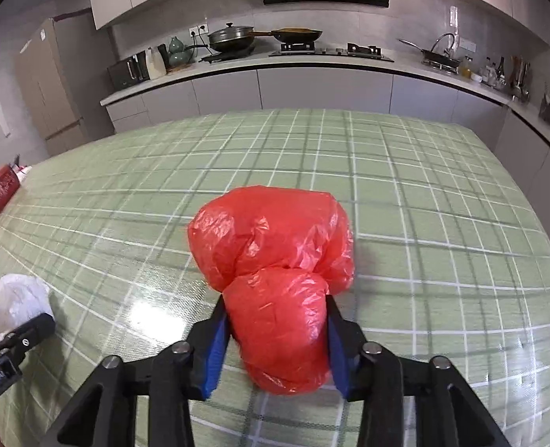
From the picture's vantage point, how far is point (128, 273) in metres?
0.146

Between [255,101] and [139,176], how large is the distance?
126.3cm

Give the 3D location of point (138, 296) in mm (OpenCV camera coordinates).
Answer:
(-88, 46, 132)

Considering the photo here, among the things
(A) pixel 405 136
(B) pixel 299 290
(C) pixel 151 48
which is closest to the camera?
(B) pixel 299 290

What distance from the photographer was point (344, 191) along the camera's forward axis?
0.592ft

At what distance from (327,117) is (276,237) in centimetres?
24.0

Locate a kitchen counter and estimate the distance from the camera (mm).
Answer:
(314,60), 1066 mm

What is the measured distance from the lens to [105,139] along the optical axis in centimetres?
37.7

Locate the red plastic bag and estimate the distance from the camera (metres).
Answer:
(272, 263), 0.099 metres

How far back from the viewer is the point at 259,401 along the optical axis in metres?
0.089

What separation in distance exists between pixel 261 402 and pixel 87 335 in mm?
122

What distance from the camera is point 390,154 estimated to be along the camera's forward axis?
21.5cm

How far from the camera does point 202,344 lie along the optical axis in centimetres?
7.5

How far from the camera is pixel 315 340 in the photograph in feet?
0.275

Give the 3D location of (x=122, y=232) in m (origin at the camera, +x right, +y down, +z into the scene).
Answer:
(-0.128, 0.006, 0.175)

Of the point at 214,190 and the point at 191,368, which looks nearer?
the point at 191,368

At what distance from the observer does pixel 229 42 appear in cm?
121.7

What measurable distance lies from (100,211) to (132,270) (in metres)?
0.108

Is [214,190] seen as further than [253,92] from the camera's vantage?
No
